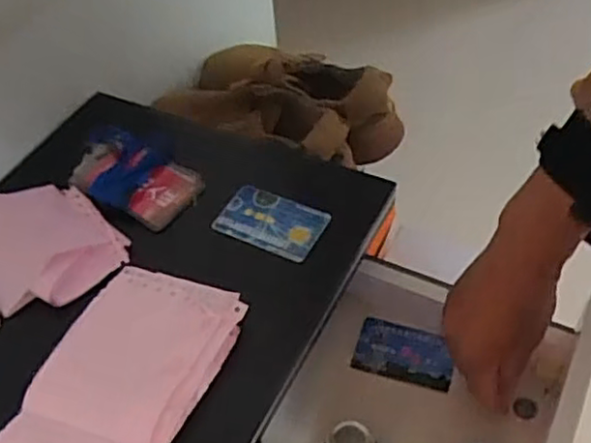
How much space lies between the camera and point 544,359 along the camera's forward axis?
0.554 metres

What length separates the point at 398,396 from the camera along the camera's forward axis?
1.883ft

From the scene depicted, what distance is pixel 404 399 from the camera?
1.875 ft

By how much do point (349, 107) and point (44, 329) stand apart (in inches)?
15.15

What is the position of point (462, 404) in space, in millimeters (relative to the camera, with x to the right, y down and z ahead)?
(138, 151, 558)

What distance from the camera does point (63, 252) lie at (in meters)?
0.516

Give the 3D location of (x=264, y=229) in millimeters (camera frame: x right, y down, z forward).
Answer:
(-26, 7, 551)

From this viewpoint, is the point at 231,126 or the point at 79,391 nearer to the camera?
the point at 79,391

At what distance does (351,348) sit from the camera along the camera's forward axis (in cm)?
60.2

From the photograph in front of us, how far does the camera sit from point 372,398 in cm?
57.3

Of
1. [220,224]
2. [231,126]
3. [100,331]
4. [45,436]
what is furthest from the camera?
[231,126]

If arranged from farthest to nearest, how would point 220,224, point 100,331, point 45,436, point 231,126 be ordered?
point 231,126 > point 220,224 > point 100,331 > point 45,436

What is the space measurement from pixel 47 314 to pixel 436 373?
325mm

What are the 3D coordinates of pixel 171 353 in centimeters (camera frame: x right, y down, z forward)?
(-8.5, 9.0, 45.5)

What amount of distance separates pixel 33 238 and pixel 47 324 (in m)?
0.074

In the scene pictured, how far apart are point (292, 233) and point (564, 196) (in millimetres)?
207

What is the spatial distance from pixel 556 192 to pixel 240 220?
0.802 ft

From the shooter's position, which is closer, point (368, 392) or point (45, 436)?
point (45, 436)

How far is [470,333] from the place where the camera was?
478 mm

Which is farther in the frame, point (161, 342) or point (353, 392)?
point (353, 392)

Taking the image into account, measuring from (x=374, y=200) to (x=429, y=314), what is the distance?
4.52 inches

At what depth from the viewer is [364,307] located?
0.623 metres

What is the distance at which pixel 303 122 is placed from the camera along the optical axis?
28.65 inches
